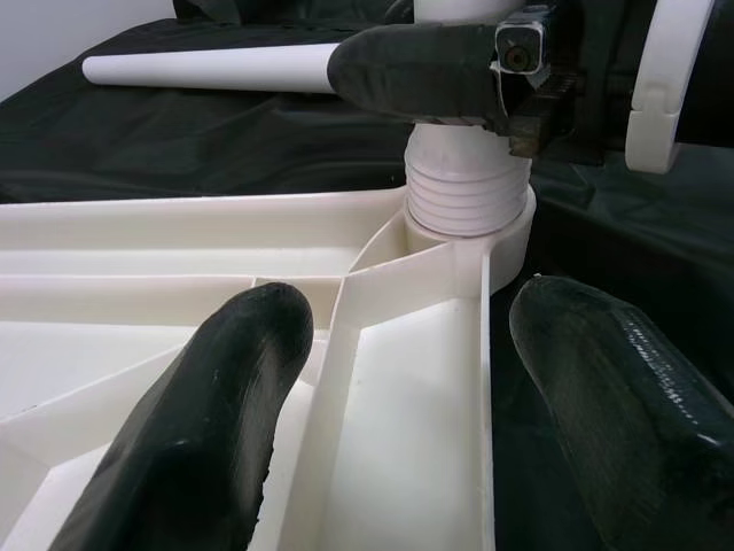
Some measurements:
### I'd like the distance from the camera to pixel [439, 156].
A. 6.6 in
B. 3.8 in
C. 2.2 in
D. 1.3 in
A

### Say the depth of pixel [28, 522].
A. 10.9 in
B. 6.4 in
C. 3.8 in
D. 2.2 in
B

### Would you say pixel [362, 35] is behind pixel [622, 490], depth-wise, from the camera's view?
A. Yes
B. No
A

